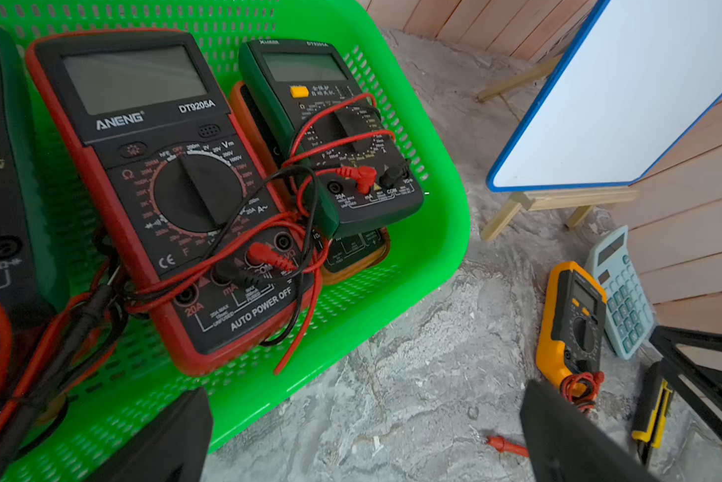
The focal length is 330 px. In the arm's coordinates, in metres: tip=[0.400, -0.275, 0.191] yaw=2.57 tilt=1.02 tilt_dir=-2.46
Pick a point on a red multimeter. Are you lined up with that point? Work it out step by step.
Red multimeter: at (167, 162)
Going straight down, the gripper lands at: (292, 397)
Gap right in the picture ≈ -0.077 m
Gap up in the picture ≈ 0.105 m
Picture right, in the arm's axes = (cos(yaw), sin(yaw)) = (cos(2.57), sin(2.57)) = (-0.841, 0.541)
Picture up, in the arm's axes = (-sin(yaw), cos(yaw)) = (-0.541, -0.841)
Move = gap right × picture right + gap up × picture up = -0.077 × (-0.841, 0.541) + 0.105 × (-0.541, -0.841) = (0.008, -0.130) m
Target = tip + move = (0.400, -0.275) + (0.008, -0.130) = (0.408, -0.405) m
Distance to move = √(0.008² + (-0.130)²) = 0.130 m
Lined up (within 0.02 m)? 0.130 ≥ 0.02, so no
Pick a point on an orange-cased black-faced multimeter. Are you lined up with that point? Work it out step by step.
Orange-cased black-faced multimeter: at (574, 313)
Going straight down, the gripper lands at: (292, 397)
Gap right in the picture ≈ 0.338 m
Gap up in the picture ≈ 0.074 m
Picture right, in the arm's axes = (cos(yaw), sin(yaw)) = (cos(2.57), sin(2.57)) = (-0.841, 0.541)
Picture up, in the arm's axes = (-sin(yaw), cos(yaw)) = (-0.541, -0.841)
Move = gap right × picture right + gap up × picture up = 0.338 × (-0.841, 0.541) + 0.074 × (-0.541, -0.841) = (-0.324, 0.121) m
Target = tip + move = (0.400, -0.275) + (-0.324, 0.121) = (0.076, -0.154) m
Distance to move = √((-0.324)² + 0.121²) = 0.346 m
Lined up (within 0.02 m)? 0.346 ≥ 0.02, so no
